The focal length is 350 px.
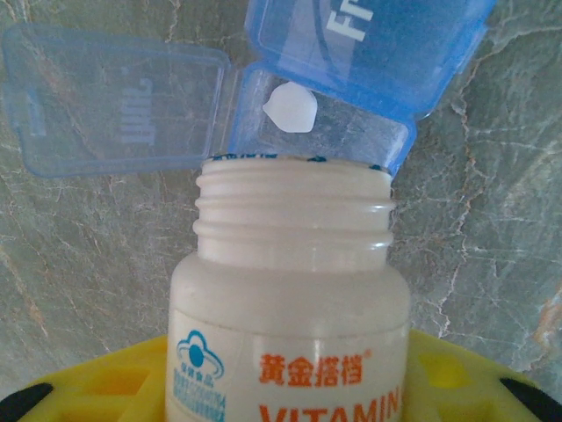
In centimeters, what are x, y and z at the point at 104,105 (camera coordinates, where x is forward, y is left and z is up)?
(6.3, 3.2, 2.0)

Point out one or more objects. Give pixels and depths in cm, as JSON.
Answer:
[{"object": "vitamin bottle", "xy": [290, 291], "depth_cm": 5.8}, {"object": "pill organizer", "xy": [378, 53], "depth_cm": 6.3}]

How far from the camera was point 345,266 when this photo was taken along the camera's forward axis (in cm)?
6.2

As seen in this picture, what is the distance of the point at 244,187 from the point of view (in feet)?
0.204

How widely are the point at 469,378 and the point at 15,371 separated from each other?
0.349 meters

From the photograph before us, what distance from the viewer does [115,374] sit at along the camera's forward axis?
70 millimetres

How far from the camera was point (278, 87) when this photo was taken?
0.277 feet

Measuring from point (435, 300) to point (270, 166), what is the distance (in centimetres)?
8.9

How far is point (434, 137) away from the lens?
0.090m

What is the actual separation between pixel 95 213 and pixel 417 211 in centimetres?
12.6

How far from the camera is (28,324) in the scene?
0.227 m

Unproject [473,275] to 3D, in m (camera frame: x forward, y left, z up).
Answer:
(0.109, -0.062, -0.020)

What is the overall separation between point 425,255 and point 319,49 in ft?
0.244

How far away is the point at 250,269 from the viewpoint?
0.061 metres

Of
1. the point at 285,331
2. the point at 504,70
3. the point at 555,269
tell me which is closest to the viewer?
the point at 285,331

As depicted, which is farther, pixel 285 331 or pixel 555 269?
pixel 555 269

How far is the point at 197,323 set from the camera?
0.200ft

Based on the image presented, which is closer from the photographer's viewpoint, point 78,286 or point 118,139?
point 118,139
